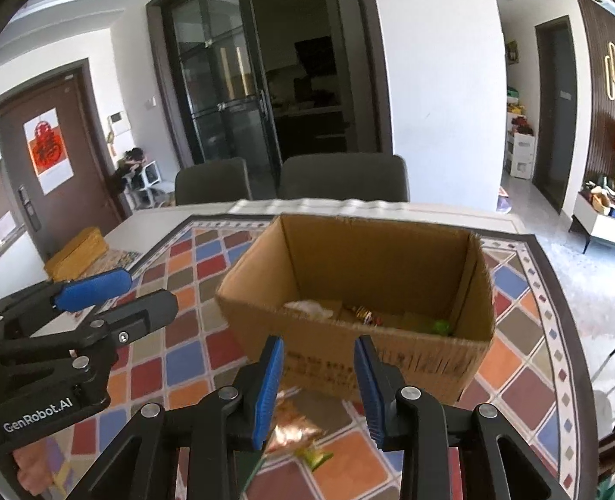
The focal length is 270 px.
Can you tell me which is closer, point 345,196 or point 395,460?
point 395,460

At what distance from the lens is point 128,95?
62.67 inches

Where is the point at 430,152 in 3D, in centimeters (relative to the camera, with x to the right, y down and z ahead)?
(61.8, -51.2, 119.2)

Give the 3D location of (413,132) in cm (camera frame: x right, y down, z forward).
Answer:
(52.2, -59.9, 116.9)

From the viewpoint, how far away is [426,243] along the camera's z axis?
0.268 m

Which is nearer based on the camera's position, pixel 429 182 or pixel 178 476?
pixel 178 476

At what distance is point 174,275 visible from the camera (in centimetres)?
54.3

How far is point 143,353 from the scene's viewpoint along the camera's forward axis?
363 mm

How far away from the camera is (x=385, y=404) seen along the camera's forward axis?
6.9 centimetres

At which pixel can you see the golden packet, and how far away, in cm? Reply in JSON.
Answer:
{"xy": [291, 432], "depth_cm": 21.3}

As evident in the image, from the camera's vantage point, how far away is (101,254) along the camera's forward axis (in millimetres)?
752

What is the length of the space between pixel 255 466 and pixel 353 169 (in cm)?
68.9

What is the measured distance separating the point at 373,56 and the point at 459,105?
478 millimetres

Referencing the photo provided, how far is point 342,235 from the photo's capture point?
0.308 m

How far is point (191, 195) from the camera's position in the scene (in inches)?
39.12

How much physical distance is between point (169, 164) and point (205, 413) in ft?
7.379

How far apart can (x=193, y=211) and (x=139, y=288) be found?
1.312 feet

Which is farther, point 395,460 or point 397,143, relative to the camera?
point 397,143

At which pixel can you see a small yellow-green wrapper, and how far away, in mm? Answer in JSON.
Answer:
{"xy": [313, 455], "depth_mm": 203}
